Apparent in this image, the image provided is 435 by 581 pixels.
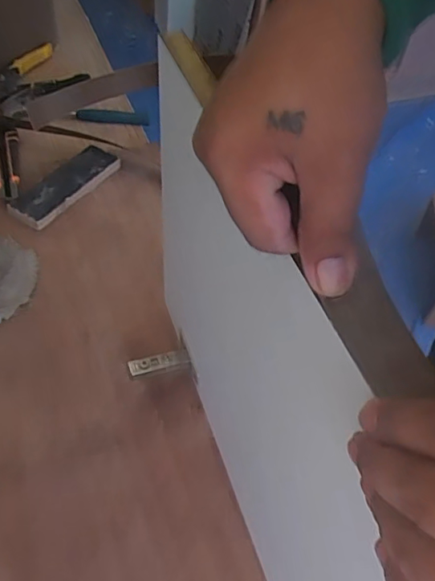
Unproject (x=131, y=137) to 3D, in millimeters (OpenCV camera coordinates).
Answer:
(-142, -251, 865)

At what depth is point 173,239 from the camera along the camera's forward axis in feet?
1.74

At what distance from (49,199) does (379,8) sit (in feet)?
1.99

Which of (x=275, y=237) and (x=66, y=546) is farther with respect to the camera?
(x=66, y=546)

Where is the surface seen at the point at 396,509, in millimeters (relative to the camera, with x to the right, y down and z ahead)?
(59, 72, 185)

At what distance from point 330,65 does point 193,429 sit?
443 millimetres

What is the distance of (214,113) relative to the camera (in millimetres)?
221

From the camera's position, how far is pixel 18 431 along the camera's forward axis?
55.7cm

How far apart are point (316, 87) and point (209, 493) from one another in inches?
17.12

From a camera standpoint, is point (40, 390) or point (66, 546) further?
point (40, 390)

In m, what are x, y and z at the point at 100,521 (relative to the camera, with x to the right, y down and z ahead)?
(-0.109, 0.213, 0.509)

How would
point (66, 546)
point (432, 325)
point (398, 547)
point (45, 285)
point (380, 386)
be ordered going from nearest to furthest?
point (398, 547) < point (380, 386) < point (66, 546) < point (45, 285) < point (432, 325)

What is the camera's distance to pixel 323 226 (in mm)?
226

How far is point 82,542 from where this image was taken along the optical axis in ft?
1.63

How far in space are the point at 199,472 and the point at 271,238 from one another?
372 mm

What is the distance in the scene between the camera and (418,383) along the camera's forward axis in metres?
0.23

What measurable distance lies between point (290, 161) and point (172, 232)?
32.1cm

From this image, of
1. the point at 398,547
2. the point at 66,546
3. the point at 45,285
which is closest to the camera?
the point at 398,547

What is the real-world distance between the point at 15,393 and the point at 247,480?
268 millimetres

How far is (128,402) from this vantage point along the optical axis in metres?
0.58

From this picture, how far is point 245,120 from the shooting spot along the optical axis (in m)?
0.21

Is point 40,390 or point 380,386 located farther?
point 40,390

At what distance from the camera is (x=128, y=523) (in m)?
0.51
